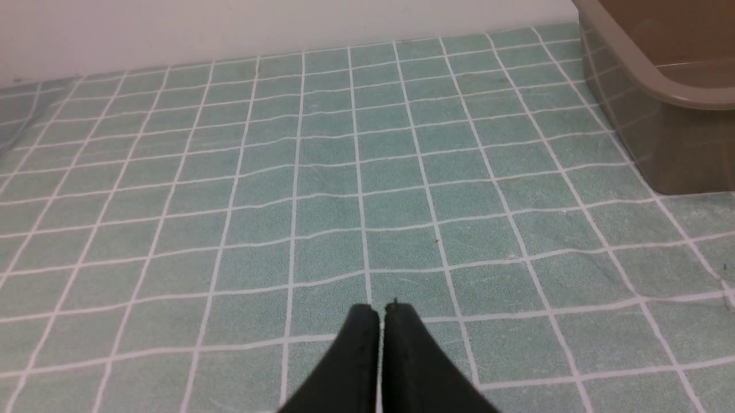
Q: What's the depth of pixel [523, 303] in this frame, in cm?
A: roughly 28 cm
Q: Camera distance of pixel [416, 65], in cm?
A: roughly 50 cm
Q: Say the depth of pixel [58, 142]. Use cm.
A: roughly 44 cm
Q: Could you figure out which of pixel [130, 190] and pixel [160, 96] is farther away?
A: pixel [160, 96]
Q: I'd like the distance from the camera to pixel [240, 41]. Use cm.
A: roughly 53 cm
